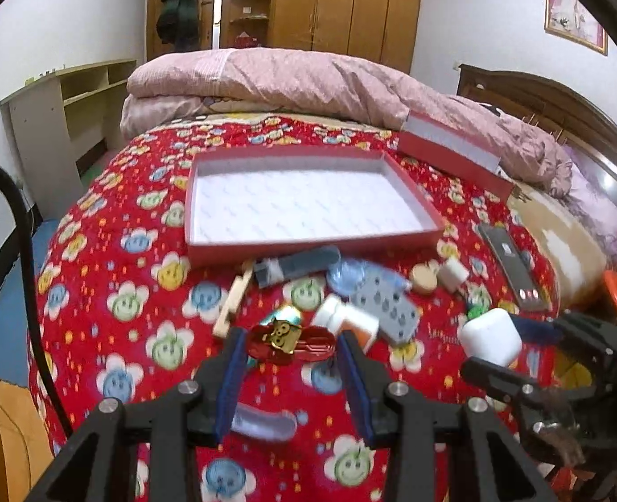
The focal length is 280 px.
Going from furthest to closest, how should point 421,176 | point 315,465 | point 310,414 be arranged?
point 421,176 > point 310,414 > point 315,465

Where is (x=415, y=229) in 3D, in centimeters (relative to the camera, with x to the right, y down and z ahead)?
(13.6, -2.9, 32.9)

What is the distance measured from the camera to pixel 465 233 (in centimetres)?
34.7

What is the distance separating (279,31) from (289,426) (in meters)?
3.068

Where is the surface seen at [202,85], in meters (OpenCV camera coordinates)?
(-0.297, -0.486, 0.645)

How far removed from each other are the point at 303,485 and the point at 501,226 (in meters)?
0.469

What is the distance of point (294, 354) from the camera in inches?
4.42

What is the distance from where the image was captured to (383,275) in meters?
0.252

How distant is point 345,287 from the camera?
241 millimetres

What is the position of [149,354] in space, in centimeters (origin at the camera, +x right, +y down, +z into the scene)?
(-12.1, 7.8, 17.3)

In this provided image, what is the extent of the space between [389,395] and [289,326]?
0.057 meters

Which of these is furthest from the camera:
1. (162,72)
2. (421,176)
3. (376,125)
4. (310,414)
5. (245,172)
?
(376,125)

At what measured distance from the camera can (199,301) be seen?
0.215 meters

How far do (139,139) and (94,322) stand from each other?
1.595 ft

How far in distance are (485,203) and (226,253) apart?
46.5 cm

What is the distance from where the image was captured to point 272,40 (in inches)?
85.53

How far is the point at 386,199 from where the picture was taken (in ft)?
1.189

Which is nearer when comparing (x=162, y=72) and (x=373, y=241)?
(x=373, y=241)

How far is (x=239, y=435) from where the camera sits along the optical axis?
5.87 inches

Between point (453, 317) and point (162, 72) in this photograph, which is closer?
point (453, 317)

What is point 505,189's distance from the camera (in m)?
0.465

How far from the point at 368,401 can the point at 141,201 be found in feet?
1.069

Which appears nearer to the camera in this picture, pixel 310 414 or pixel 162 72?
pixel 310 414
